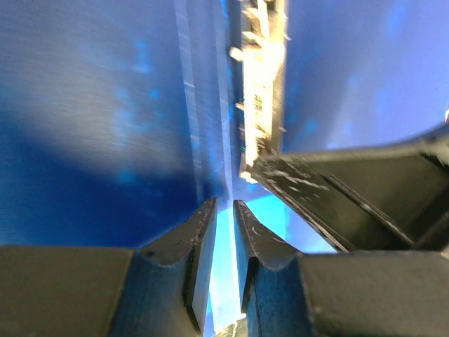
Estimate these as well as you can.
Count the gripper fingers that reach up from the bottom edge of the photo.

There are two gripper fingers.

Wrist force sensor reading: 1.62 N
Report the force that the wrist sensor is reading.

1.62 N

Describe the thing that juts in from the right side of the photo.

A dark, angular object with a ridge

I'm aiming for the spot at (106, 105): left or right from here? Return JSON.

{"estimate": "left"}

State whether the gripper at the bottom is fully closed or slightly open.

Slightly open

